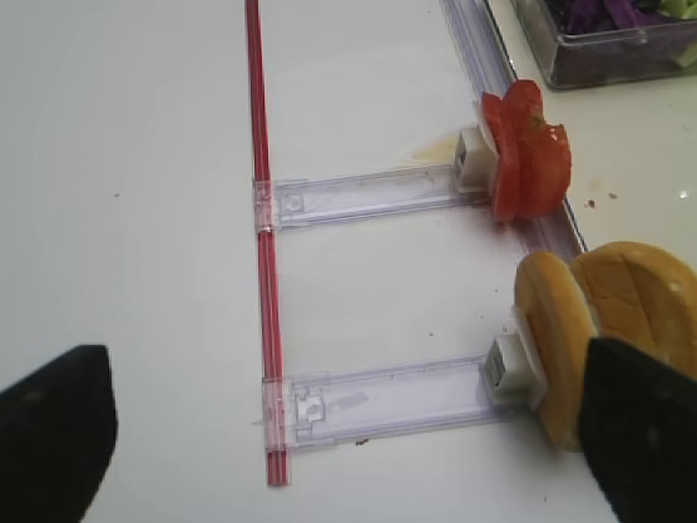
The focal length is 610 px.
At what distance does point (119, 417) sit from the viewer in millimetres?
106

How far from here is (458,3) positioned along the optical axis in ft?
1.656

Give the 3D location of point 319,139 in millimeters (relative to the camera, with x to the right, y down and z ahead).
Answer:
(-21, -87, 436)

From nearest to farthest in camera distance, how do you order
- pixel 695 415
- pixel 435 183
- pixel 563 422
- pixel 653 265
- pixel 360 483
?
pixel 695 415 → pixel 563 422 → pixel 653 265 → pixel 360 483 → pixel 435 183

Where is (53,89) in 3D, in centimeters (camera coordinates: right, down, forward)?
(-23.0, -13.4, 47.7)

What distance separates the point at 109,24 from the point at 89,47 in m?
0.030

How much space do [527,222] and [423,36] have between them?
0.190 m

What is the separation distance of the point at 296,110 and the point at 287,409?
8.81 inches

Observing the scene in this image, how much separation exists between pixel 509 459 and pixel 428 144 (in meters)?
0.215

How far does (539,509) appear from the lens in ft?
1.002

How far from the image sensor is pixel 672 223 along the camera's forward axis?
0.382 meters

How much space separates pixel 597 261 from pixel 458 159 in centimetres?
12.4

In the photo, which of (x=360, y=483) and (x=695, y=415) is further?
(x=360, y=483)

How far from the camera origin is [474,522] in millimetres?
304

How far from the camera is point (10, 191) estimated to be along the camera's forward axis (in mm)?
426

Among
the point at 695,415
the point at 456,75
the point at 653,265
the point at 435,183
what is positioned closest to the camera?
the point at 695,415

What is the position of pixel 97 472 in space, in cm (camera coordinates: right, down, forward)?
(-4.2, 3.5, 10.3)

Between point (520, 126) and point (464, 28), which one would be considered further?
point (464, 28)

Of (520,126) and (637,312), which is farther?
(520,126)

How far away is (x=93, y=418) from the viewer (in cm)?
9.8

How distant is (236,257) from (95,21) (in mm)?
278

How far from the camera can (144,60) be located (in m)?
0.489

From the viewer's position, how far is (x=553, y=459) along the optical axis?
1.036ft
